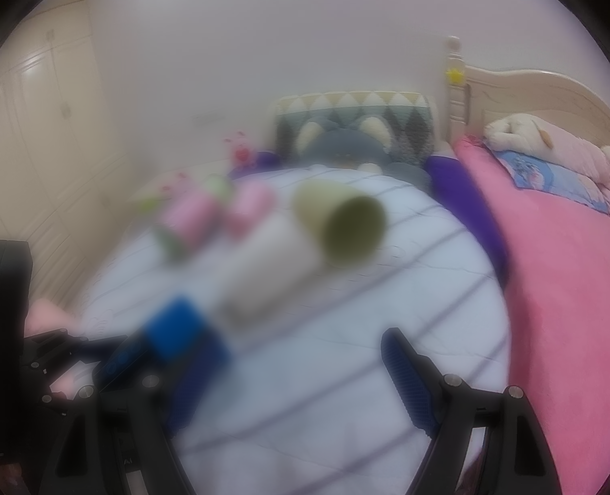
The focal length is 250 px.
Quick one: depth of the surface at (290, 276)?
approx. 18.9 cm
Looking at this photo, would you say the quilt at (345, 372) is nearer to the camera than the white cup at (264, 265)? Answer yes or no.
yes
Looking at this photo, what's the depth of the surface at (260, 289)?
approx. 18.5 cm
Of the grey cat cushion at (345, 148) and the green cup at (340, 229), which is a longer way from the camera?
the grey cat cushion
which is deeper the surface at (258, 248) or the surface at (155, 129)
the surface at (155, 129)
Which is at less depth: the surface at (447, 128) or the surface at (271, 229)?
the surface at (271, 229)
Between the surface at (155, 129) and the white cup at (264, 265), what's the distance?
approx. 175.3 cm
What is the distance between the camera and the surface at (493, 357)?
approx. 14.4 cm
